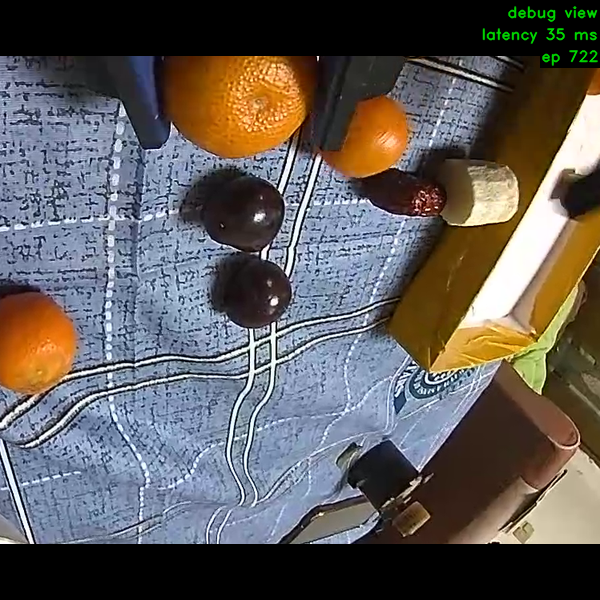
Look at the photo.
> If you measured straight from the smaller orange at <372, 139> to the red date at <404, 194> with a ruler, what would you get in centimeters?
~5.3 cm
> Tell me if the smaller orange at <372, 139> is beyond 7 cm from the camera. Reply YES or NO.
YES.
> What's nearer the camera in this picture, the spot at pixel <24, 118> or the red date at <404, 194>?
The spot at pixel <24, 118>, it seems.
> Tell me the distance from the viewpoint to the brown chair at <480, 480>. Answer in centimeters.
Close to 138.2 cm.
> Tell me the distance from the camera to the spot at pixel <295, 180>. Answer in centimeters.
I'd estimate 19.0 cm.
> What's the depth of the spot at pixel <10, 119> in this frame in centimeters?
Looks like 10.9 cm.
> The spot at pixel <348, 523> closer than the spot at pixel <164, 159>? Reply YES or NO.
NO.
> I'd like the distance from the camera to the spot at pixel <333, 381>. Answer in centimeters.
I'd estimate 30.3 cm.
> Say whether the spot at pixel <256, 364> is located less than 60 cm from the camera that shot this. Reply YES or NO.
YES.
